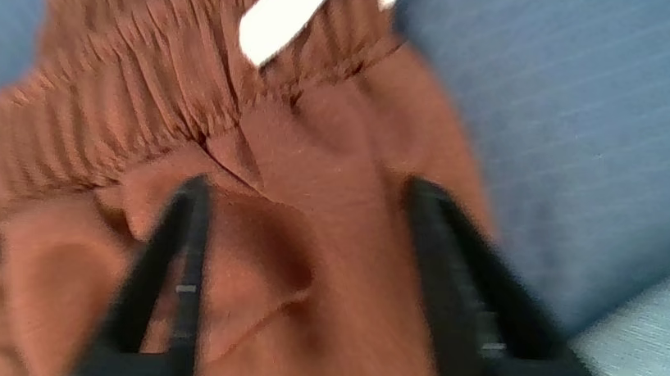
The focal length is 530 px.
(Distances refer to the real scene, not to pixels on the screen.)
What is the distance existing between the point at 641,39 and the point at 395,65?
0.274 feet

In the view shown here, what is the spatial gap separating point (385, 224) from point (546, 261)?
0.245 ft

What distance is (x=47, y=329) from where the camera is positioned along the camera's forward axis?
134 millimetres

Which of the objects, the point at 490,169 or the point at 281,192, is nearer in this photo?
the point at 281,192

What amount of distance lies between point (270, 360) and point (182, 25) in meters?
0.089

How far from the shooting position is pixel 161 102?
0.131m

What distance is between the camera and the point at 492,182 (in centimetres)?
17.8

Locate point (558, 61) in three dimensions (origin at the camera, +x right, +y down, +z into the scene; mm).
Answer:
(68, -39, 172)

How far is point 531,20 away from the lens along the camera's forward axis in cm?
17.1

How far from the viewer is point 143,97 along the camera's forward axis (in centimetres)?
13.2

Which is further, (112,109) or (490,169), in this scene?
(490,169)

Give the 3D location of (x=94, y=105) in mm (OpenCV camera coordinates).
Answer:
(-65, -22, 136)

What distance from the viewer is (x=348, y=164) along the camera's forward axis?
12.9 centimetres

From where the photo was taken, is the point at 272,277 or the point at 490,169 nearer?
the point at 272,277

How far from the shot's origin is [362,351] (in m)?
0.130

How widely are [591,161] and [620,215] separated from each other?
19 mm

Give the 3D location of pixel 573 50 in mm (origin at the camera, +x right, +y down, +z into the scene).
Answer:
(72, -42, 171)

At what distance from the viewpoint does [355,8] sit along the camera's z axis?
130mm

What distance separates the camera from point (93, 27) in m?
0.141

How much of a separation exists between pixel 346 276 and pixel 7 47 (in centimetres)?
15.1

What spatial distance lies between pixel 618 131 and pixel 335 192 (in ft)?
0.321
